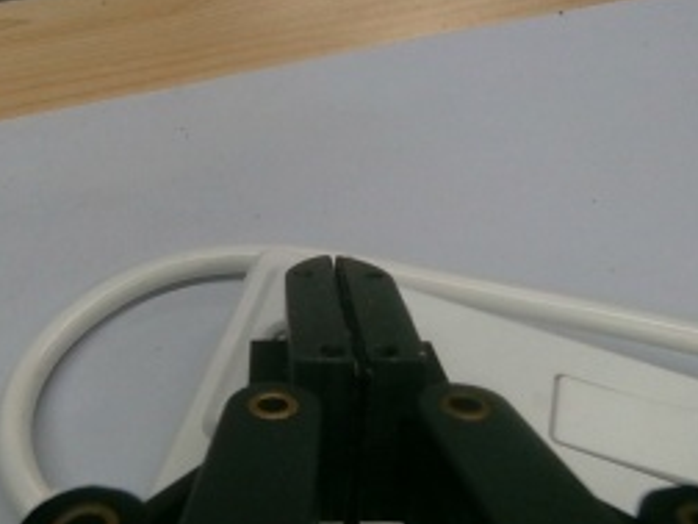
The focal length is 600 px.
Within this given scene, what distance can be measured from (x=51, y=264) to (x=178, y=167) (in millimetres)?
45

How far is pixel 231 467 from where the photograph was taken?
5.9 cm

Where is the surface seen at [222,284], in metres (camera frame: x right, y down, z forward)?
(-0.032, 0.006, 0.148)

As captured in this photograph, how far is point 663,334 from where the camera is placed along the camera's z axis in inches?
5.33

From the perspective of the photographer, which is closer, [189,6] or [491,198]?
[491,198]

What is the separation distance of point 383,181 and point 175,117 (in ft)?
0.216

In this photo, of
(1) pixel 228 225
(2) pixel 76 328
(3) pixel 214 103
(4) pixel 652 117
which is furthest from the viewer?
(4) pixel 652 117

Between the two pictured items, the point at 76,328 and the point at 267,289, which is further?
the point at 76,328

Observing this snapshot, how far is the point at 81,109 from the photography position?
0.579ft

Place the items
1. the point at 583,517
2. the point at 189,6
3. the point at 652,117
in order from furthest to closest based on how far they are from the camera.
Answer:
the point at 189,6 > the point at 652,117 > the point at 583,517

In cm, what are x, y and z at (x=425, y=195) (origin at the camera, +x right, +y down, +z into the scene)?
(2.1, -1.9, 17.4)

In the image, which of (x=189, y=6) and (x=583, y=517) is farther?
(x=189, y=6)

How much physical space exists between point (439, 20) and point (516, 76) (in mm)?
69

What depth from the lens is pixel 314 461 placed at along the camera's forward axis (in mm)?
60

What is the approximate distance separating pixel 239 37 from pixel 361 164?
0.329 feet

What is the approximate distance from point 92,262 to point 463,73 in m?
0.135

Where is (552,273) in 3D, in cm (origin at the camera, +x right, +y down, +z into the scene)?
(5.2, 0.3, 16.4)

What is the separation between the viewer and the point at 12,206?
152 millimetres

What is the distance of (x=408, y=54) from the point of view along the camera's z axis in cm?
21.0

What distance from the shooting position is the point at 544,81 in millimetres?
210

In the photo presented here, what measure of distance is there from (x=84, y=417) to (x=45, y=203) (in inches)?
2.51

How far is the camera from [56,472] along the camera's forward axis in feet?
0.381

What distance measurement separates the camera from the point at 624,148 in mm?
196
